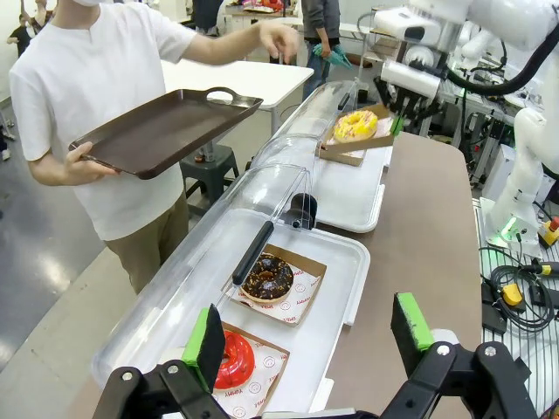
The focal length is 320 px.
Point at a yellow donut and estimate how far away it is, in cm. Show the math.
Pixel: (358, 126)
Endpoints: (334, 129), (377, 123)
Span in pixels = √((377 − 334)² + (129 − 123)²) = 43 px
True span ≈ 8.4 cm
Distance = focal length × true span ÷ span in pixels = 320 × 8.4 ÷ 43 = 62.5 cm
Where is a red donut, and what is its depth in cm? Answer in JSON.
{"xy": [238, 366], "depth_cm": 40.3}
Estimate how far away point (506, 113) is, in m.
1.794
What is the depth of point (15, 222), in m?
1.734
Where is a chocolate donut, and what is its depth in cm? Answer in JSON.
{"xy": [268, 283], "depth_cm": 51.7}
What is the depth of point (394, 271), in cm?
58.0
